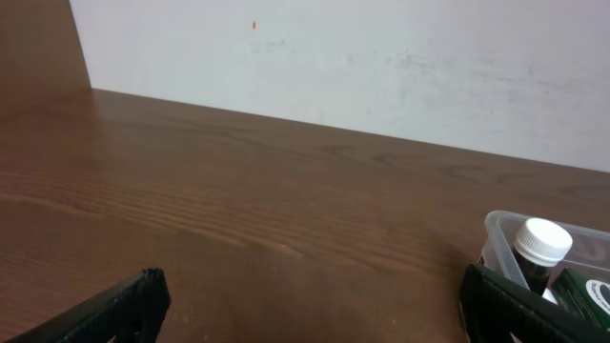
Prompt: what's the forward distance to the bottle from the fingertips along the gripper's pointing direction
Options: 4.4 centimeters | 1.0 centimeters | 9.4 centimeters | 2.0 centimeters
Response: 9.4 centimeters

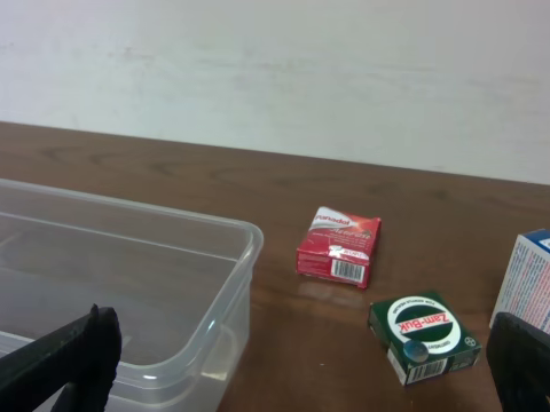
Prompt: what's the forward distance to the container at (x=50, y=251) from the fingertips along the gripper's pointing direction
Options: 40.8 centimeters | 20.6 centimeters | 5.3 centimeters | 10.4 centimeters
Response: 20.6 centimeters

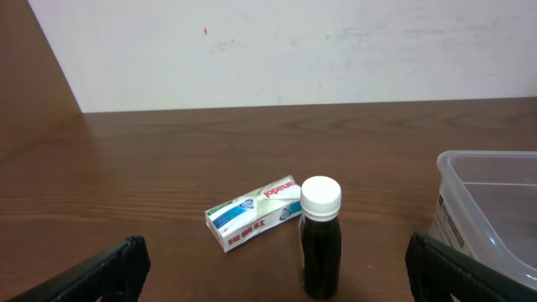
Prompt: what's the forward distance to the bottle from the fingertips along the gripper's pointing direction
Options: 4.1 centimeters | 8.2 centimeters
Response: 8.2 centimeters

